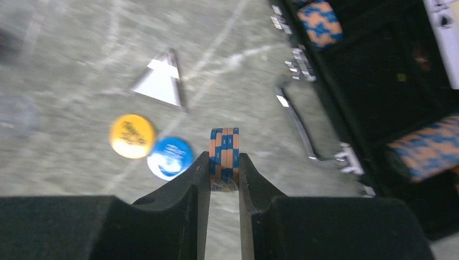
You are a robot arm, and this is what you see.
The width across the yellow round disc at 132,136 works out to 5.2 centimeters.
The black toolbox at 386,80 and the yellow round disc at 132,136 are 27.2 centimeters apart.
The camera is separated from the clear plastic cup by 28.1 centimeters.
